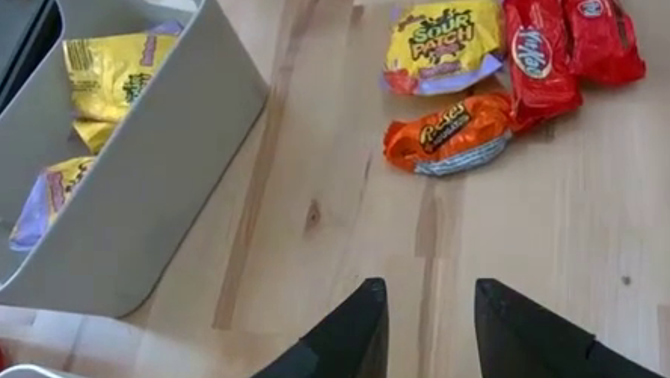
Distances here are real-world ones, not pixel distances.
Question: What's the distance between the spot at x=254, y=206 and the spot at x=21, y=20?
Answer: The direct distance between the spot at x=254, y=206 and the spot at x=21, y=20 works out to 2547 mm.

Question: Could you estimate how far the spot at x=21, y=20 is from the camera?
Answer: From the lens, the spot at x=21, y=20 is about 2339 mm away.

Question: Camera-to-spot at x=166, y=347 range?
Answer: The spot at x=166, y=347 lies at roughly 277 mm from the camera.

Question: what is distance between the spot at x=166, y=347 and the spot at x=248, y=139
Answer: The real-world distance between the spot at x=166, y=347 and the spot at x=248, y=139 is approximately 132 mm.

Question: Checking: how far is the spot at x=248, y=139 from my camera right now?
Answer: The camera sees the spot at x=248, y=139 at a depth of 320 mm.

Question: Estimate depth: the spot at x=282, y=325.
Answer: The depth of the spot at x=282, y=325 is 255 mm.

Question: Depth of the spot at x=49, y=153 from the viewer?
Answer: By my estimate, the spot at x=49, y=153 is 353 mm from the camera.

